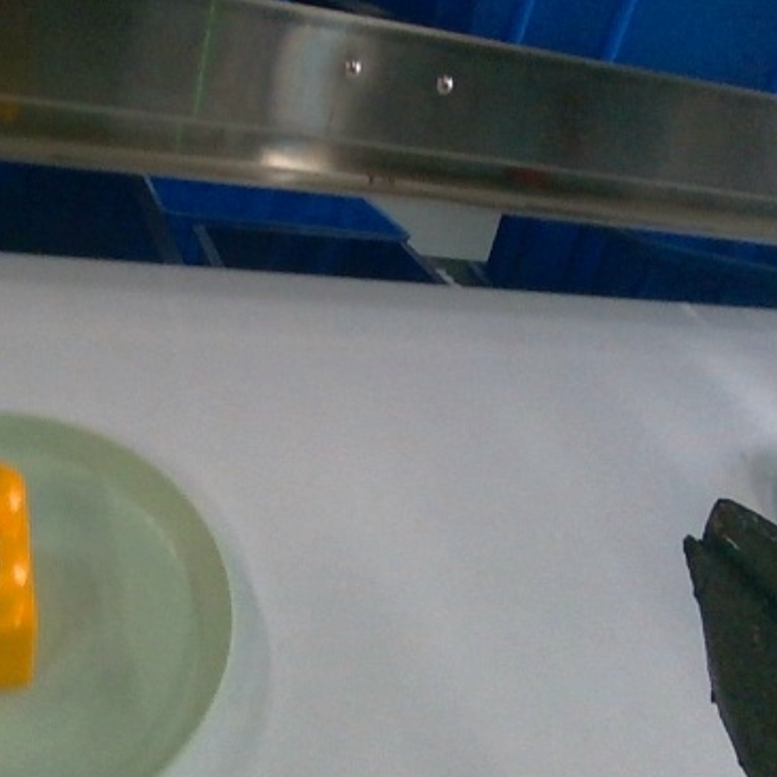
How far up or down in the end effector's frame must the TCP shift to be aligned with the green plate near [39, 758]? down 17.9 cm
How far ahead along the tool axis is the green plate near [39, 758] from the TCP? 9.6 cm
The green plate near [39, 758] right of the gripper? no
